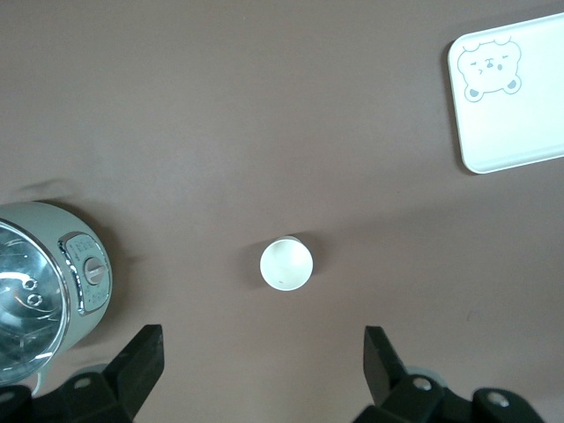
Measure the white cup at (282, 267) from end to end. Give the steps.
Actual size ≈ 7.9 cm
Opposite edges: (268, 283), (304, 246)
Size in the image = √((304 − 268)² + (283 − 246)²) = 52 px
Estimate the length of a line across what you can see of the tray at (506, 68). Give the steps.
Actual size ≈ 22.0 cm
Opposite edges: (504, 27), (523, 164)
Size in the image = √((523 − 504)² + (164 − 27)²) = 138 px
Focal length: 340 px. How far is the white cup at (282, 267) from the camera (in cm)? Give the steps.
Distance from the camera = focal length × actual size / size in the image = 340 × 7.9 / 52 = 51.7 cm
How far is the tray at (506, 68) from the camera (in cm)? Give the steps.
Distance from the camera = focal length × actual size / size in the image = 340 × 22.0 / 138 = 54.2 cm
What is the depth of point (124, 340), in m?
0.60
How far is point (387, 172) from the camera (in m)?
0.56
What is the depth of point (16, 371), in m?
0.48
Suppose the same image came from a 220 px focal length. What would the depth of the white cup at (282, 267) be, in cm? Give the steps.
Distance from the camera = focal length × actual size / size in the image = 220 × 7.9 / 52 = 33.4 cm
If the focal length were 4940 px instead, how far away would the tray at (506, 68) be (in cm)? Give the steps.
Distance from the camera = focal length × actual size / size in the image = 4940 × 22.0 / 138 = 787.5 cm
